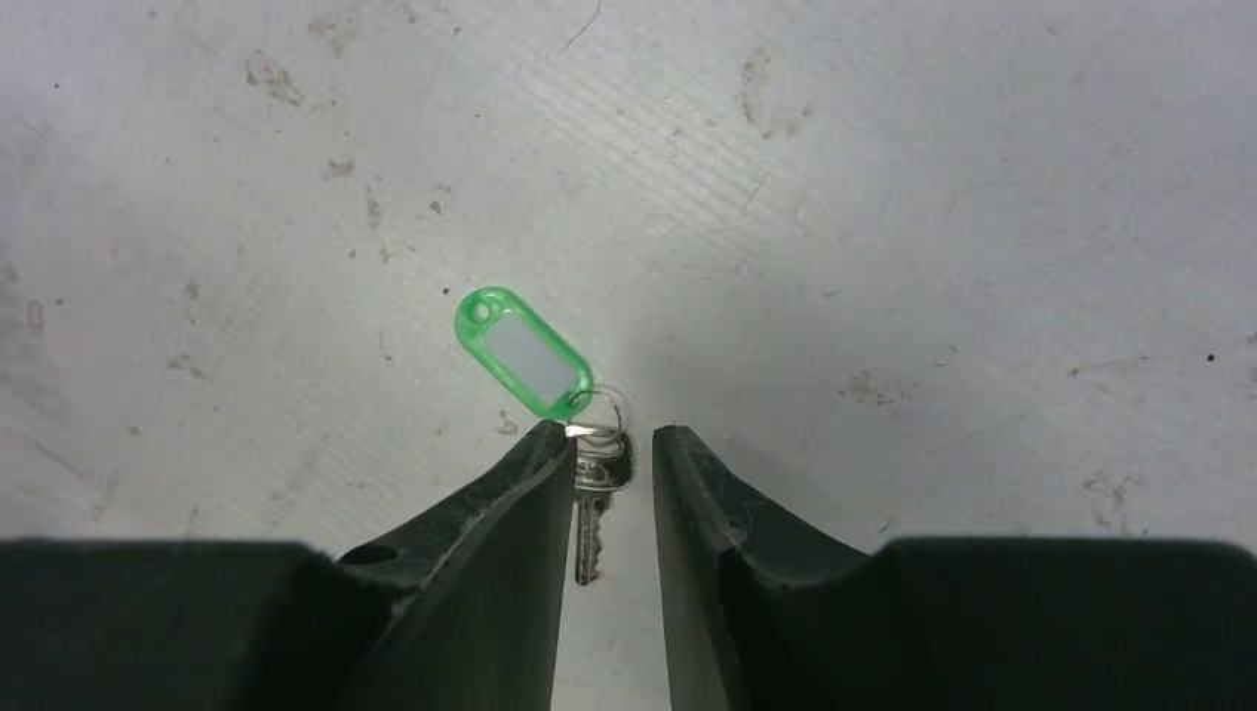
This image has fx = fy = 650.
Length of the green-tagged key at [512, 341] in centimeters? Number only. Answer: 5.0
The green-tagged key at [512, 341] — how wide is it in reality in centimeters? Number only. Answer: 2.4
Quick one: depth of the green-tagged key at [512, 341] in centimeters? Number only. Answer: 19.9
